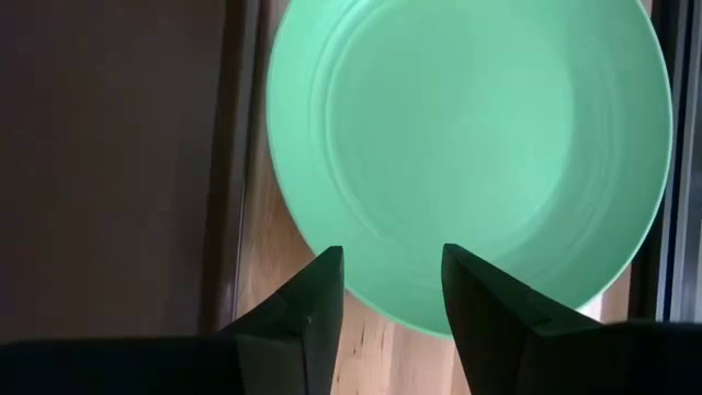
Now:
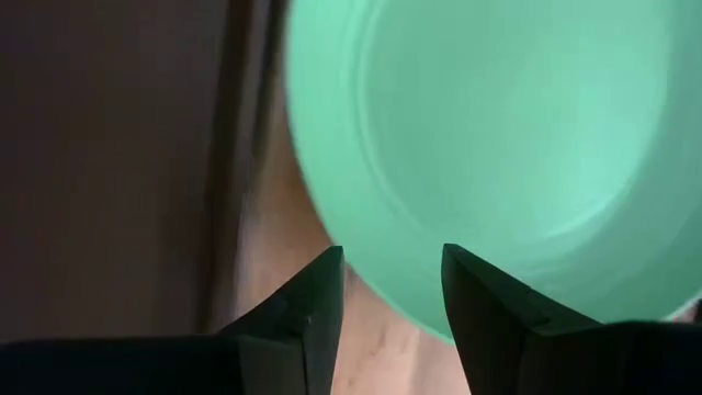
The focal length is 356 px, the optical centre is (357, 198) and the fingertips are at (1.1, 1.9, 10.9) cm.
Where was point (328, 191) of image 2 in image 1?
[308, 211]
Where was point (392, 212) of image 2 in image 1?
[362, 227]
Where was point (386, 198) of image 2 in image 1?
[357, 216]
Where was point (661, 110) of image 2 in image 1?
[573, 139]
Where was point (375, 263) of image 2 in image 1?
[353, 271]
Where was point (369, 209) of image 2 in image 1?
[342, 225]
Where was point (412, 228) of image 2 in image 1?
[381, 240]
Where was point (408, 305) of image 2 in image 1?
[387, 306]
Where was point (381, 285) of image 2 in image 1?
[358, 289]
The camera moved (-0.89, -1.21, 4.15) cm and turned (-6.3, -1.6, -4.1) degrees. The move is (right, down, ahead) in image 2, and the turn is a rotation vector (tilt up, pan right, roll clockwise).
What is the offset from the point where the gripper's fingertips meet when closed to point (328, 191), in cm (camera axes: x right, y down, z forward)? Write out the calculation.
Same point in image 1: (308, 211)
Lens distortion: small
With the camera's turn undone = (308, 211) rotated by (6.3, 1.6, 4.1) degrees = (319, 169)
Disparity in y = 169 − 191 = -22 px
Pixels from centre = 169 − 198 = -29 px
Depth = (focal length × move down − pixels from centre × move ahead) / disparity = (356 × (-1.21) − (-29) × 4.15) / (-22) = (-430.76 − (-120.35)) / (-22) = -310.41 / (-22) = 14.1 cm
Right of the camera = (x − centre x) × depth / focal length = (328 − 357) × 14.1 / 356 = -1.1 cm
Down from the camera = (y − centre y) × depth / focal length = (191 − 198) × 14.1 / 356 = -0.3 cm
From the fingertips = (right, down, depth) − fingertips = (-1.1, -0.3, 14.1) − (1.1, 1.9, 10.9) = (-2.2, -2.2, 3.2) cm
Between the fingers? no
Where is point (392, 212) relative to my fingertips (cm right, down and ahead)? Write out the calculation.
Same point in image 1: (362, 227)
Lens distortion: small
With the camera's turn undone = (362, 227) rotated by (6.3, 1.6, 4.1) degrees = (371, 188)
Disparity in y = 188 − 212 = -24 px
Pixels from centre = 188 − 198 = -10 px
Depth = (focal length × move down − pixels from centre × move ahead) / disparity = (356 × (-1.21) − (-10) × 4.15) / (-24) = (-430.76 − (-41.5)) / (-24) = -389.26 / (-24) = 16.2 cm
Right of the camera = (x − centre x) × depth / focal length = (392 − 357) × 16.2 / 356 = 1.6 cm
Down from the camera = (y − centre y) × depth / focal length = (212 − 198) × 16.2 / 356 = 0.6 cm
From the fingertips = (right, down, depth) − fingertips = (1.6, 0.6, 16.2) − (1.1, 1.9, 10.9) = (0.5, -1.3, 5.3) cm
Between the fingers? no
